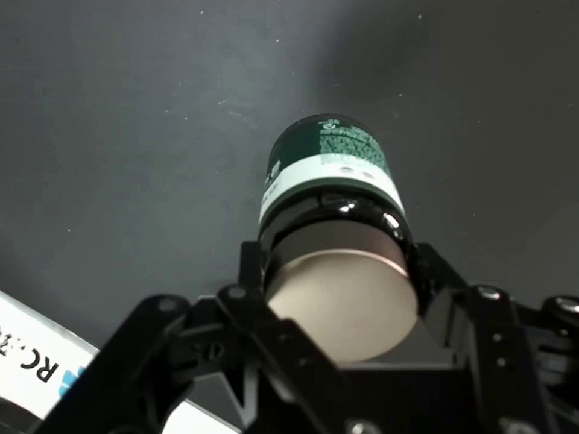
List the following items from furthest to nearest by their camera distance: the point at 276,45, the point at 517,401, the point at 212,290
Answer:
the point at 212,290
the point at 276,45
the point at 517,401

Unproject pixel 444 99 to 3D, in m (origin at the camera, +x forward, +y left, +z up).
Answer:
(0.384, -0.130, 0.099)

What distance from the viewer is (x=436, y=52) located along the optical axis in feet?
1.208

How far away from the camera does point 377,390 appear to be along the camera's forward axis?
0.091 meters

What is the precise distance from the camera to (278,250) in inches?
6.24

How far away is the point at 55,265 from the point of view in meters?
0.482

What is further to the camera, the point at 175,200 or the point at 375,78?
the point at 175,200

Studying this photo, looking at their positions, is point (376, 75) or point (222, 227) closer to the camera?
point (376, 75)

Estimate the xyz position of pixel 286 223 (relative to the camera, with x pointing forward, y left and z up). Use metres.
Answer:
(0.166, 0.001, -0.003)

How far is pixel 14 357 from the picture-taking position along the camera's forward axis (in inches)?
18.57

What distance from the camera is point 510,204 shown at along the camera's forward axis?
42.2 centimetres

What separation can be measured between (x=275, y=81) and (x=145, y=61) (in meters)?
0.116

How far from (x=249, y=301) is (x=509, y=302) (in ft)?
0.230

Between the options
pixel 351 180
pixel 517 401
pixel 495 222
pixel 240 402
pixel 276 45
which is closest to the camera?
pixel 517 401

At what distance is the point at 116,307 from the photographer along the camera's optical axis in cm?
50.3

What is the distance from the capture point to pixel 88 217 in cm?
45.2

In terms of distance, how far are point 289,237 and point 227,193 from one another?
0.281 meters

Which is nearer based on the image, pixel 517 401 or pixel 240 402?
pixel 517 401

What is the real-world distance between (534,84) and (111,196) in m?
0.394

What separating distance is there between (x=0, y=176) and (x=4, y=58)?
12.1 cm

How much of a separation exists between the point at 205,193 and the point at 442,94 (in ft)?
0.757

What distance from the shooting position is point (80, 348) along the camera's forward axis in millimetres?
526

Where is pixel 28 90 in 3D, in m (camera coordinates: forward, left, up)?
(0.395, 0.242, 0.118)
